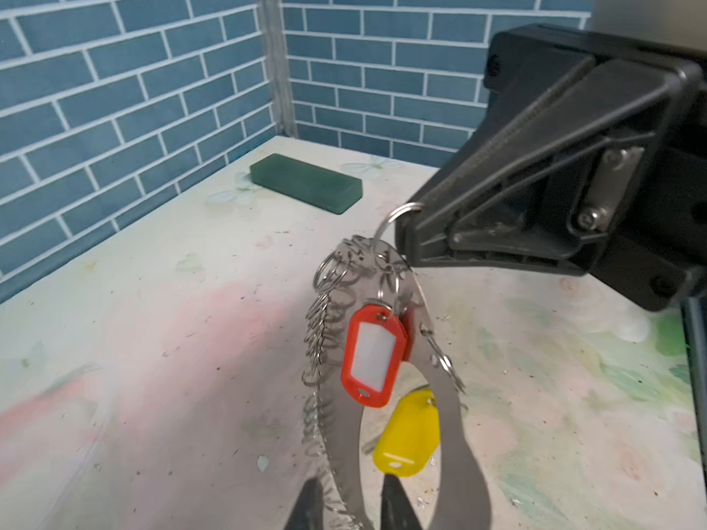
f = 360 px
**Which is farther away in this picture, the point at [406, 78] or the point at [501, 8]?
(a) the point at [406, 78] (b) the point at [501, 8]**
a

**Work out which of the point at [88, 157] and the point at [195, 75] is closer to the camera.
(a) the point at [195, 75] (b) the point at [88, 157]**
b

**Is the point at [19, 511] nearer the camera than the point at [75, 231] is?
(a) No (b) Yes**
b

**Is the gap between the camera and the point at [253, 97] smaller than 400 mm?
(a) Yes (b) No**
b

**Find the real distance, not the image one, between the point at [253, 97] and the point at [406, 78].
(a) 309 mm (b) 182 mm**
a

